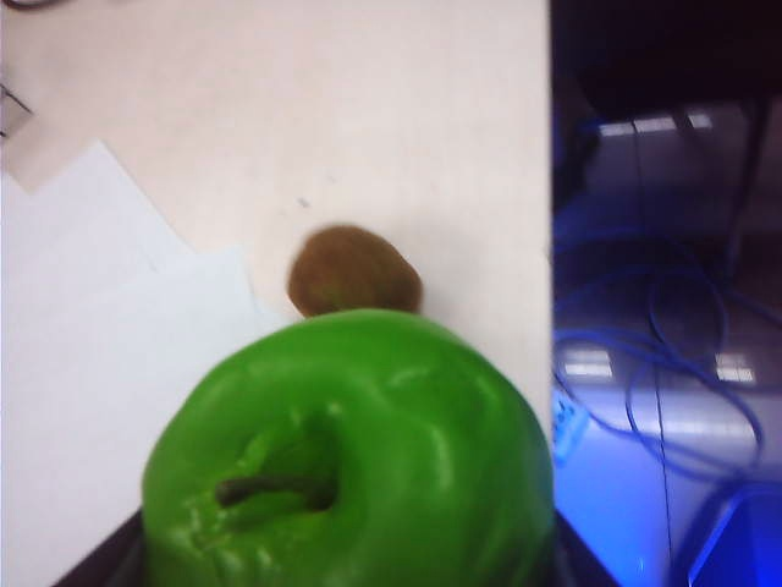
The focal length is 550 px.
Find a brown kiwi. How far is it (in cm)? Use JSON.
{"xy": [354, 272], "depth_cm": 26.0}
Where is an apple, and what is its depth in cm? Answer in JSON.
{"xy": [354, 453], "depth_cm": 8.6}
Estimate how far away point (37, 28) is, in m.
0.516
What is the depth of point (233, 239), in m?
0.351
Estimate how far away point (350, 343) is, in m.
0.098
